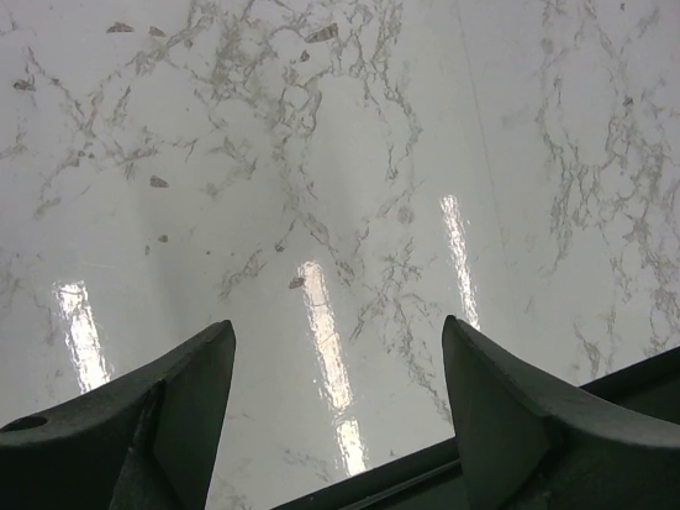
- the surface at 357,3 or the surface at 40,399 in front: The surface at 40,399.
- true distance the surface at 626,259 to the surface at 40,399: 45 cm.
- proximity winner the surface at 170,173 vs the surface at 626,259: The surface at 170,173.
